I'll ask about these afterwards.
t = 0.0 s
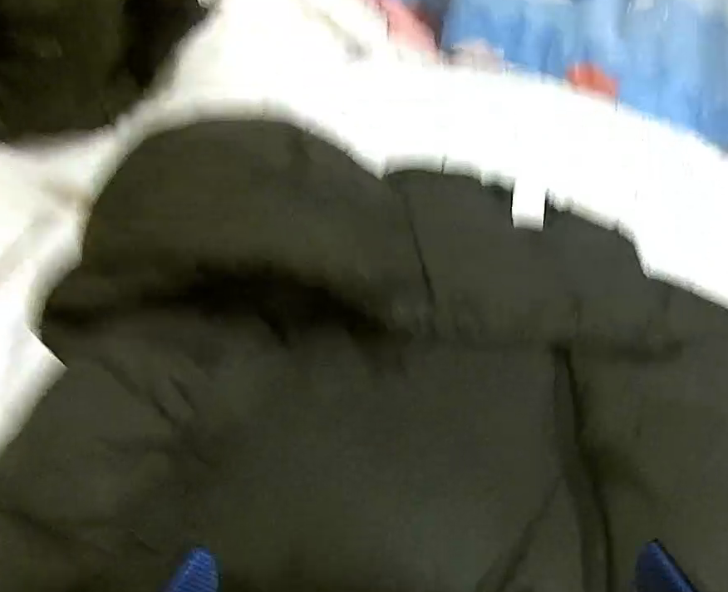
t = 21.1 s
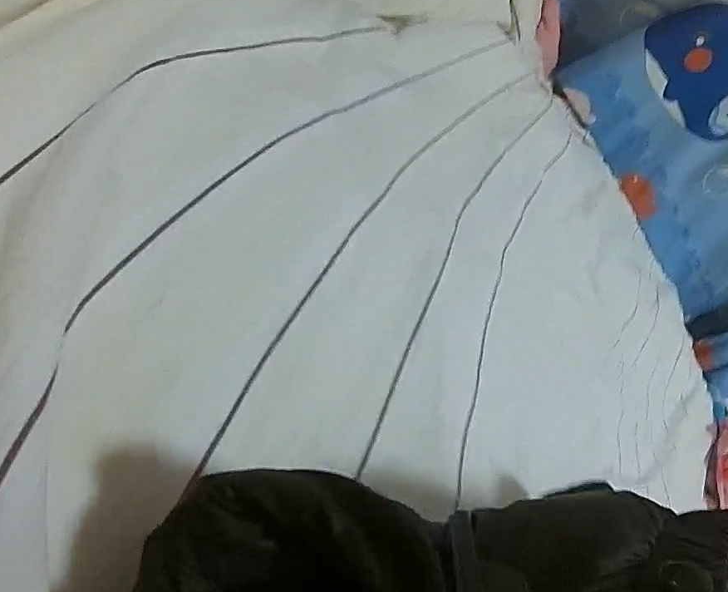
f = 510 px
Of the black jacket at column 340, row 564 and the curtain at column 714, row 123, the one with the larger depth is the curtain.
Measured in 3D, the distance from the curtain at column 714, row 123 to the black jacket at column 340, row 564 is 978 millimeters.
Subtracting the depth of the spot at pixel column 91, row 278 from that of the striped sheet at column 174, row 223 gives 28 millimeters.
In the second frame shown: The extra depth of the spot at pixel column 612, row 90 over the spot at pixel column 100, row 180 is 642 millimeters.
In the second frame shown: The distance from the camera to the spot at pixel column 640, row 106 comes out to 762 millimeters.
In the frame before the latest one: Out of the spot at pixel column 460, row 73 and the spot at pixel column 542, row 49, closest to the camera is the spot at pixel column 460, row 73.
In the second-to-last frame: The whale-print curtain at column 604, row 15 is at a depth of 754 millimeters.
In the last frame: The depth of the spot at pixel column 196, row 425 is 114 millimeters.
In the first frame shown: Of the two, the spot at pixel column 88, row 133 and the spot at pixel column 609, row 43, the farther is the spot at pixel column 609, row 43.
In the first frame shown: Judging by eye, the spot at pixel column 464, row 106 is 617 millimeters from the camera.
